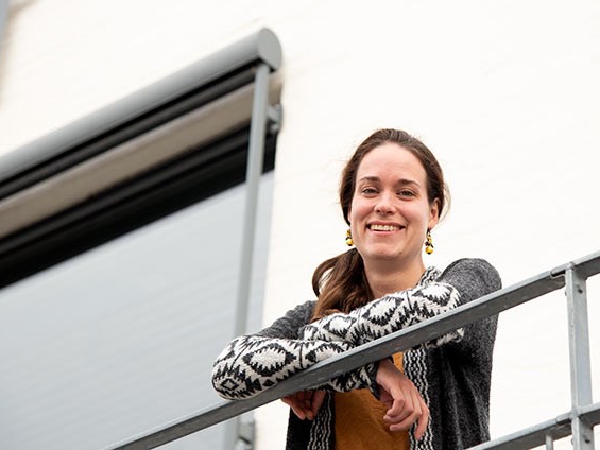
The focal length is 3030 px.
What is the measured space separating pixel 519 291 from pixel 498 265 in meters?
6.09

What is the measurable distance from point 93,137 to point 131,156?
272 millimetres

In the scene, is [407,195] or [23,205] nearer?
[407,195]

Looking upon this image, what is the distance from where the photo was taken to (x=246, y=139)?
54.8 feet

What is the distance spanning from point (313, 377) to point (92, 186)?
33.6 ft

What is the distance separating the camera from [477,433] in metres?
7.74

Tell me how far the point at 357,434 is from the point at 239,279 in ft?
23.9

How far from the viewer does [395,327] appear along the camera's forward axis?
754cm

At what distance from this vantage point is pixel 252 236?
15.3 metres

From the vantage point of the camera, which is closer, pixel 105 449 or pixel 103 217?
pixel 105 449

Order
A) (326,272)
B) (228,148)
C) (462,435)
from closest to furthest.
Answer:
(462,435), (326,272), (228,148)

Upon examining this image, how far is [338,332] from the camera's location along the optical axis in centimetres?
777

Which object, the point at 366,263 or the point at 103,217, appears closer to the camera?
the point at 366,263

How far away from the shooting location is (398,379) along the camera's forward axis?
24.8ft

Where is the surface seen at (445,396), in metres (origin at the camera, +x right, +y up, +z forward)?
(0.37, -0.44, 7.71)

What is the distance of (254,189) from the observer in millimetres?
15536

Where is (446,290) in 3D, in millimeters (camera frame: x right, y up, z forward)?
(366, -163, 7581)

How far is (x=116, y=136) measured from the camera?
56.1ft

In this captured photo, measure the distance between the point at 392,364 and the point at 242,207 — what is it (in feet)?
28.8

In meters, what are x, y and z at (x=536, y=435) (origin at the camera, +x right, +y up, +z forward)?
(0.55, -0.49, 7.06)

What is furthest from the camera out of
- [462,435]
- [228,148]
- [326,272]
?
[228,148]

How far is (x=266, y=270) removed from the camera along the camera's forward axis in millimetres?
15392

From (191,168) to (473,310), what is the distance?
9.97 metres
